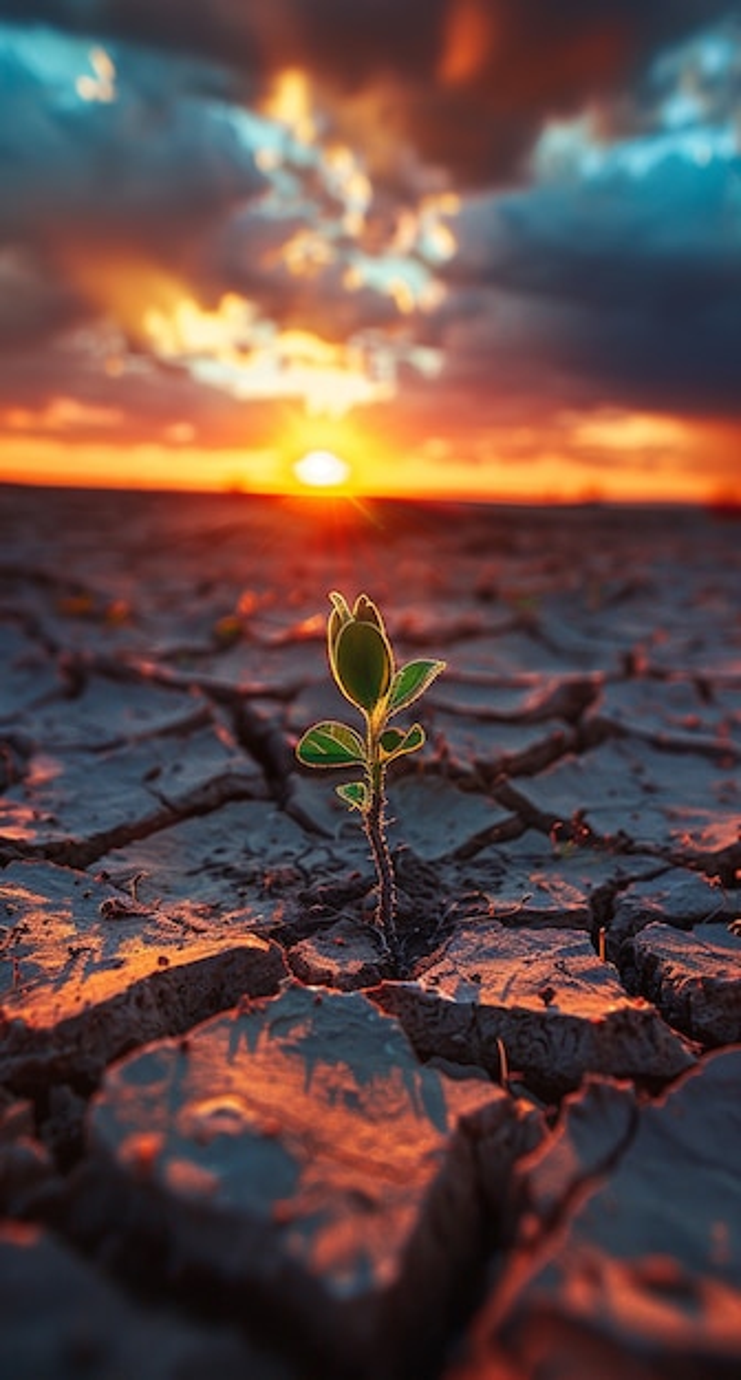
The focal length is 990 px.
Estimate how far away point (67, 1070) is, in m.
0.227
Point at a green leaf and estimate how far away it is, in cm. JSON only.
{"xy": [336, 627], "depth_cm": 26.1}
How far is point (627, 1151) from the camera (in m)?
0.198
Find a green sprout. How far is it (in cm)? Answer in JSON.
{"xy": [380, 739], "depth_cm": 27.0}
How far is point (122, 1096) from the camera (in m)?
0.198
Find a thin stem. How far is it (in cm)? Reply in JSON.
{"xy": [380, 845], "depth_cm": 27.6}
